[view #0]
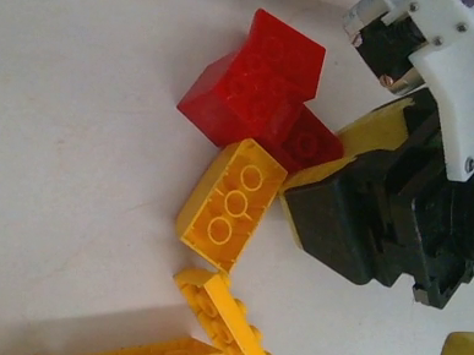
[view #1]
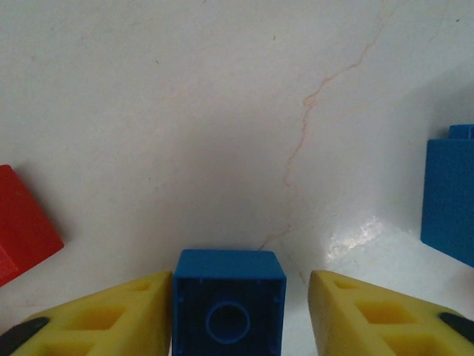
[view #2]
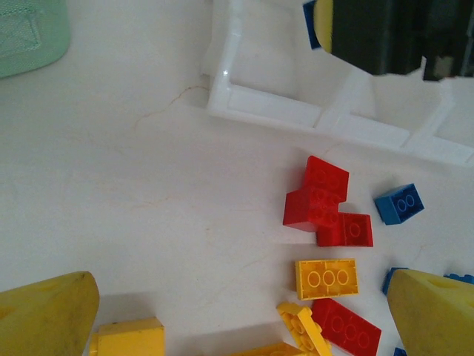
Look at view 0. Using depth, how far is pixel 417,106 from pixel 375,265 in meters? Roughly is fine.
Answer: Around 0.08 metres.
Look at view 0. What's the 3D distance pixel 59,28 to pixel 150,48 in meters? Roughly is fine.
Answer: Around 0.05 metres.
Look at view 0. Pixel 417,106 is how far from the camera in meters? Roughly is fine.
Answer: Around 0.24 metres.
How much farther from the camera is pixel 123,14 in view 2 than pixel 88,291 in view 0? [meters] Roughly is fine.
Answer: 0.04 metres.
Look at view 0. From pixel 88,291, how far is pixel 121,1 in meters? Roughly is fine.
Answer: Around 0.14 metres.
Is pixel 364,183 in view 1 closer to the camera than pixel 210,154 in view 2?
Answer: Yes.
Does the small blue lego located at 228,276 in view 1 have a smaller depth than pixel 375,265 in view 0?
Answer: Yes.
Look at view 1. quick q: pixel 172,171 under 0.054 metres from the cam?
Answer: No.
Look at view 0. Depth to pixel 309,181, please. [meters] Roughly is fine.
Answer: Around 0.23 metres.
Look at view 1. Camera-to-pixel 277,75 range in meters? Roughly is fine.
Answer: Around 0.10 metres.
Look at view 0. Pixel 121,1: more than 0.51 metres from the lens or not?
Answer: No.
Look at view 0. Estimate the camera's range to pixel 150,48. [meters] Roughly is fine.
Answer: Around 0.24 metres.
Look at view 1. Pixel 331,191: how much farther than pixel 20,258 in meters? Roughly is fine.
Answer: Around 0.02 metres.
